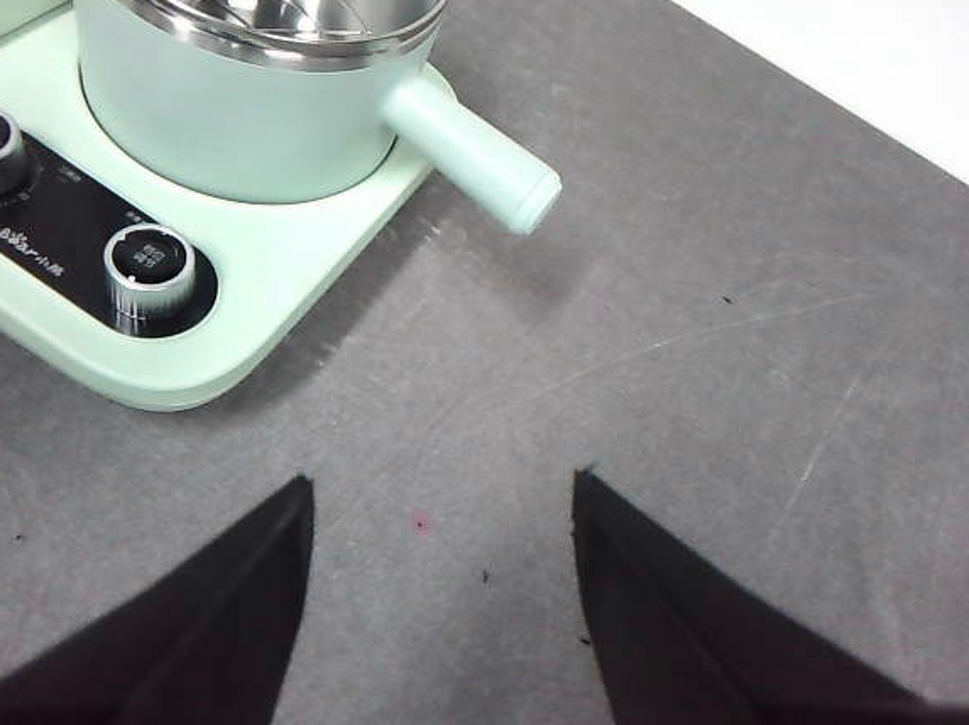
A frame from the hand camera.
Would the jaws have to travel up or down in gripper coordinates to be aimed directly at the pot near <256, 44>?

Go up.

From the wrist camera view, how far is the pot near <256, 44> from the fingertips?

I'd put it at 20.9 centimetres.

